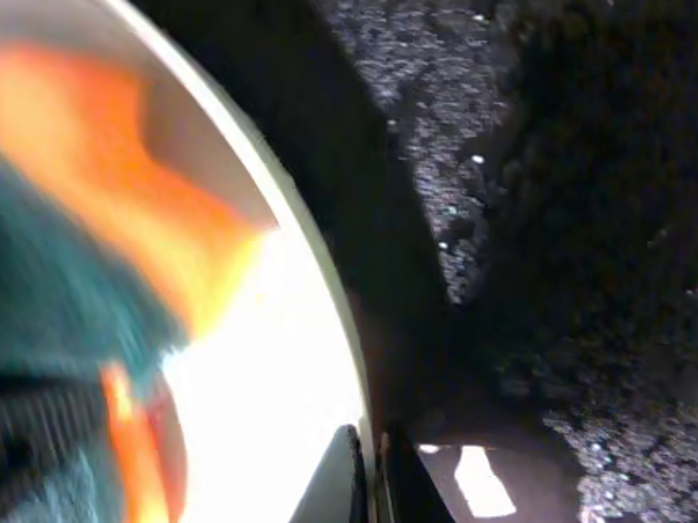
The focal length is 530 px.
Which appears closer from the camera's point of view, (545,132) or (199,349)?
(545,132)

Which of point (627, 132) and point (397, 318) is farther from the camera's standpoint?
point (397, 318)

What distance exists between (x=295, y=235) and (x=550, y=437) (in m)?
0.056

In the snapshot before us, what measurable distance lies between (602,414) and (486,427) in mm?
19

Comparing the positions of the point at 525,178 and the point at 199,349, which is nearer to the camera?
the point at 525,178

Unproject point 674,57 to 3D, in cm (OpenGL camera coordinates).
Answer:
(4.3, 2.7, -6.9)

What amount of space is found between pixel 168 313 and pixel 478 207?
0.176 feet

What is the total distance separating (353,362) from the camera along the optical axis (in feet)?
0.300

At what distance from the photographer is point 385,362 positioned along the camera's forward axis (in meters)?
0.097

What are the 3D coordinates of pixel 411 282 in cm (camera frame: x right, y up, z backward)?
(1.1, -0.4, -9.1)

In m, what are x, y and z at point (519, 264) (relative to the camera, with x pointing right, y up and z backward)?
(0.027, -0.001, -0.084)

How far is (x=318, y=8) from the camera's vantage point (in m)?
0.084

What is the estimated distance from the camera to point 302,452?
0.342 ft

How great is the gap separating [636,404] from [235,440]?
7.6 centimetres

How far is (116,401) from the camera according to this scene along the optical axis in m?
0.112

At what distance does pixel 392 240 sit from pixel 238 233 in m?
0.026

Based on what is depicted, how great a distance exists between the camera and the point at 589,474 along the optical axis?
0.090 metres

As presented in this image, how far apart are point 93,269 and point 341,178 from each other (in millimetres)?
42

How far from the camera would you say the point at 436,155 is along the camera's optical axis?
84mm

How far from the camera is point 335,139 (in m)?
0.089

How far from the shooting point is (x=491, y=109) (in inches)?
3.11
